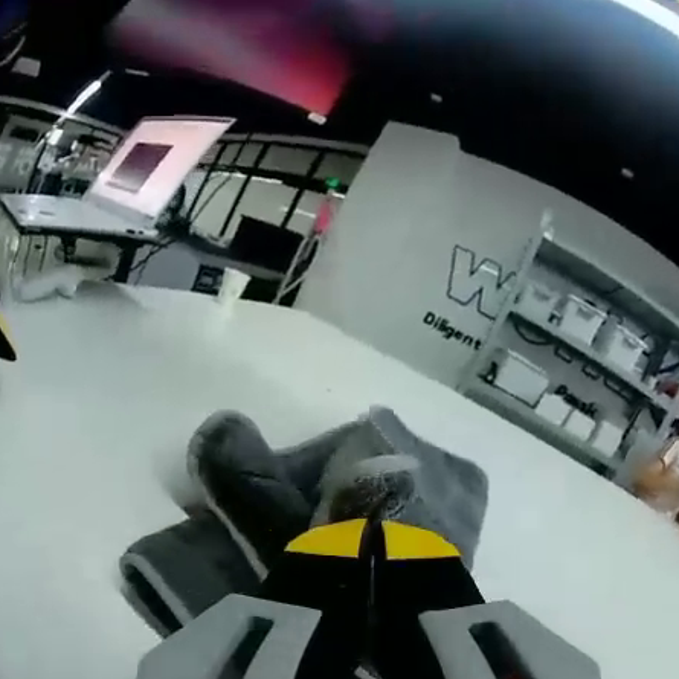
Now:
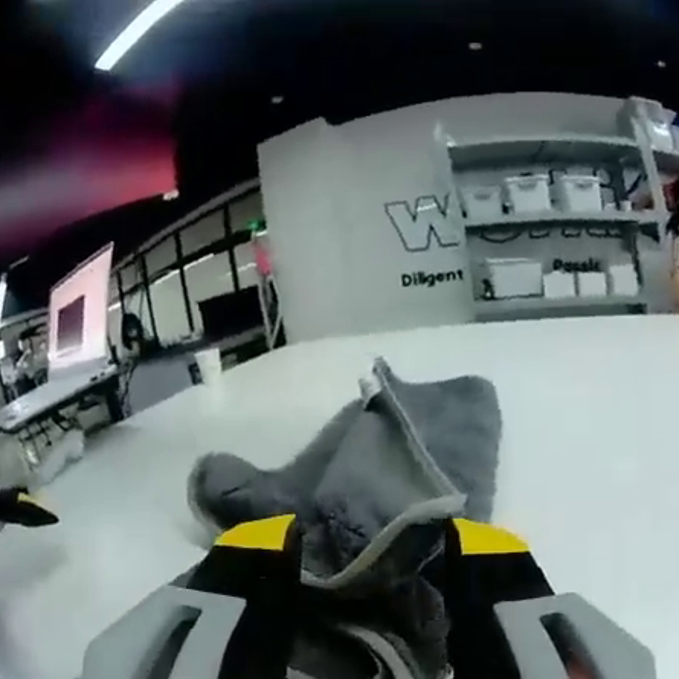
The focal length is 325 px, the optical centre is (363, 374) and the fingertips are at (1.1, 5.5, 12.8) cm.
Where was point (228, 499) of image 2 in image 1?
[248, 481]
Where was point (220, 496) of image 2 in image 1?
[238, 472]
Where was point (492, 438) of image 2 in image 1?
[474, 532]
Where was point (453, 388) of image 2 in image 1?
[458, 467]
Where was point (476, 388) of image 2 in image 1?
[476, 479]
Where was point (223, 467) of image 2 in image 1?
[248, 440]
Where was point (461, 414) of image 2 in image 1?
[458, 496]
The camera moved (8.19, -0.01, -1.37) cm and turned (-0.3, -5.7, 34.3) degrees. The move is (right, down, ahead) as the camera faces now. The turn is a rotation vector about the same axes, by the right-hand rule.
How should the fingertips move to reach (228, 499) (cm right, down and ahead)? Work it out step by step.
In image 1: (248, 481)
Lens distortion: too large to triangulate
Depth ~ 18.8 cm
Right of the camera ~ -8.8 cm
Down from the camera ~ 8.2 cm
From the fingertips = (right, down, depth) - fingertips = (-8.8, 8.2, 18.8) - (1.1, 5.5, 12.8) = (-9.9, 2.7, 6.0) cm
Between the fingers? no
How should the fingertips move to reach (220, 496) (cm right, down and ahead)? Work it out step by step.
In image 1: (238, 472)
Lens distortion: too large to triangulate
Depth ~ 19.1 cm
Right of the camera ~ -9.5 cm
Down from the camera ~ 8.2 cm
From the fingertips = (right, down, depth) - fingertips = (-9.5, 8.2, 19.1) - (1.1, 5.5, 12.8) = (-10.6, 2.7, 6.3) cm
Between the fingers? no
